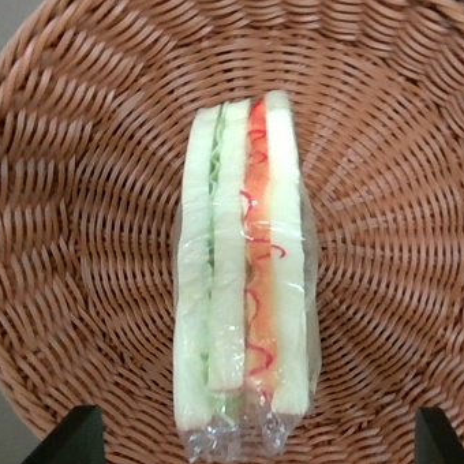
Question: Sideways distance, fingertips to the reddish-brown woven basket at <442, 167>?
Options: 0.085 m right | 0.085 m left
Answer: 0.085 m right

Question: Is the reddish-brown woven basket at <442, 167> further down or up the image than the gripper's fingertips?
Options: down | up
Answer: up

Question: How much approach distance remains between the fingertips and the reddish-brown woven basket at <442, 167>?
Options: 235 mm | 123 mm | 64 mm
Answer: 123 mm

